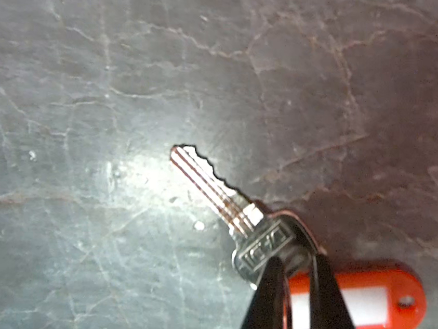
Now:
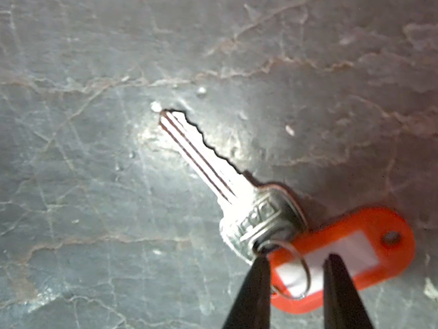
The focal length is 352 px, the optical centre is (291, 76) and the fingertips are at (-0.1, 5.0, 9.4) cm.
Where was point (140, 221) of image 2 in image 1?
out of view
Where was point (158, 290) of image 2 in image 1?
out of view
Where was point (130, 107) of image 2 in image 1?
[173, 224]
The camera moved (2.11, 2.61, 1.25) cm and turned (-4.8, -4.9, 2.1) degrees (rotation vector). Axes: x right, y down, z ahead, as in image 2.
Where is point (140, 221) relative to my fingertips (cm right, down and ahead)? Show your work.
Match in image 1: out of view, so can't triangulate
Estimated depth ≈ 11.0 cm
Right of the camera ≈ -4.8 cm
Down from the camera ≈ 4.2 cm
From the fingertips = (right, down, depth) - fingertips = (-4.8, 4.2, 11.0) - (-0.1, 5.0, 9.4) = (-4.7, -0.8, 1.6) cm
Between the fingers? no
